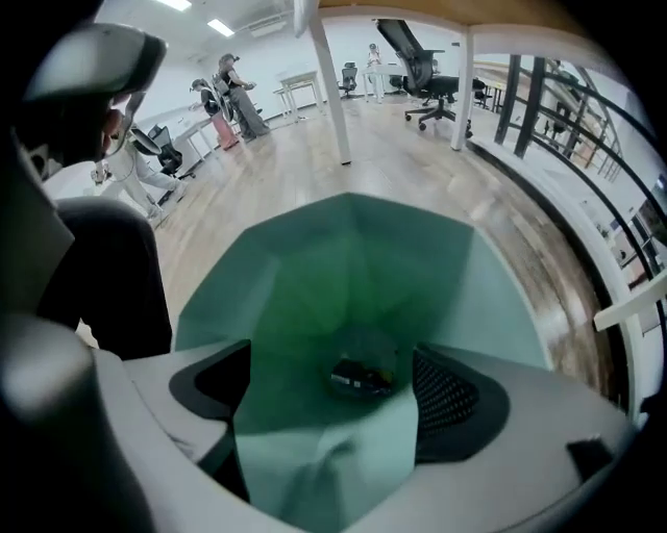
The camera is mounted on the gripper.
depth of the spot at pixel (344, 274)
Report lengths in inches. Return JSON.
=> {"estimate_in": 7.1}
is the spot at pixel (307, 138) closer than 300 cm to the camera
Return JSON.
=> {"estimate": true}
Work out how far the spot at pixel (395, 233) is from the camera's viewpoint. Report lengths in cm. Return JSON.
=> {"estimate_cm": 11.7}
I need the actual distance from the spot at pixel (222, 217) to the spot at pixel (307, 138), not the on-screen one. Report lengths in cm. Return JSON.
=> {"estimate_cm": 103.3}
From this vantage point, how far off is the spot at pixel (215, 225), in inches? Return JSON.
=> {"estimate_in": 27.3}
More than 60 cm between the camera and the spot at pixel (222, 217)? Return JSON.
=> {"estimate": true}
